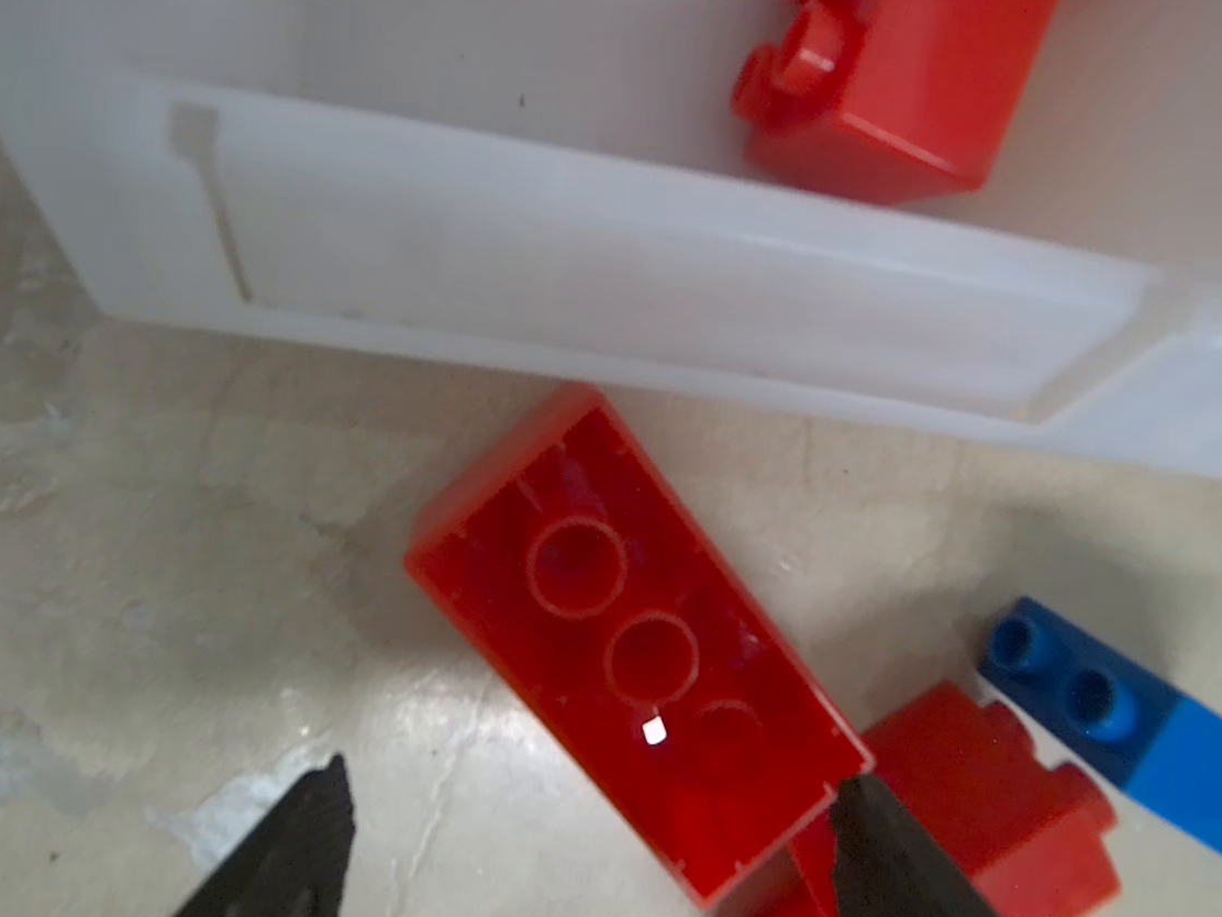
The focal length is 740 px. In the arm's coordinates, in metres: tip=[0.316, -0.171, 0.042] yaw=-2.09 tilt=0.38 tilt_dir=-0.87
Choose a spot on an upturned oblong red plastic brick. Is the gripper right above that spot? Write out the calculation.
Upturned oblong red plastic brick: at (637, 651)
Spot straight below the gripper: (587, 799)
Error right in the picture ≈ 0.007 m
Error up in the picture ≈ 0.019 m
Picture right, in the arm's axes = (cos(yaw), sin(yaw)) = (cos(-2.09), sin(-2.09)) = (-0.496, -0.868)
Picture up, in the arm's axes = (-sin(yaw), cos(yaw)) = (0.868, -0.496)
Move = error right × picture right + error up × picture up = 0.007 × (-0.496, -0.868) + 0.019 × (0.868, -0.496) = (0.013, -0.015) m
Target = tip + move = (0.316, -0.171) + (0.013, -0.015) = (0.329, -0.186) m
Distance to move = √(0.013² + (-0.015)²) = 0.01985 m
Lined up (within 0.02 m)? 0.01985 < 0.02, so yes
